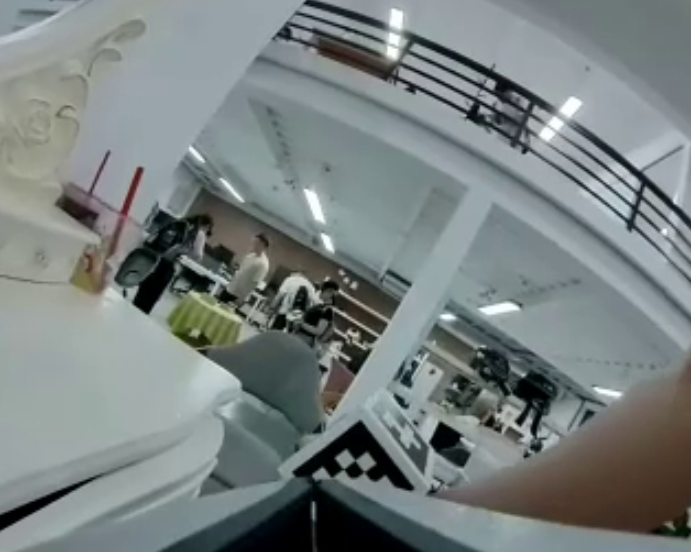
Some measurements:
Please tell me whether pixel x=93, y=315 or pixel x=432, y=271 is farther from the camera. pixel x=432, y=271
Please tell me whether pixel x=284, y=234 or pixel x=476, y=179 is farther from the camera. pixel x=284, y=234
Please tell me whether pixel x=38, y=269 or pixel x=34, y=418 is farther from the camera. pixel x=38, y=269
Pixel x=339, y=265 — depth? (Unit: m) Just the number. 4.84
What is the distance between pixel x=93, y=315 and pixel x=476, y=179, measured point to point? (Unit: m) Just the number. 2.80
